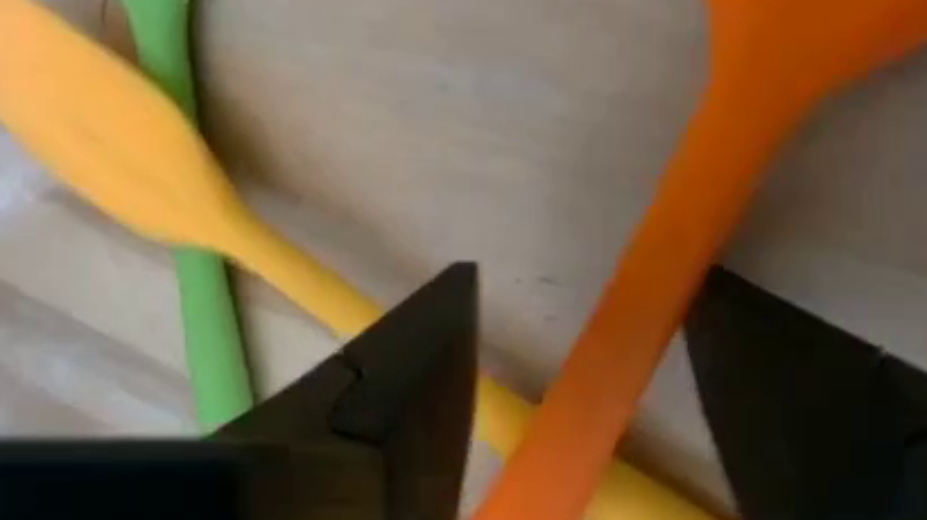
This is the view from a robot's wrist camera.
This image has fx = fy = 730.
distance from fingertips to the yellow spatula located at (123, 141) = 0.108 meters
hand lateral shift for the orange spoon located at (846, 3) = Right: 0.031 meters
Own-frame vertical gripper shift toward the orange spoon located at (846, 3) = Up
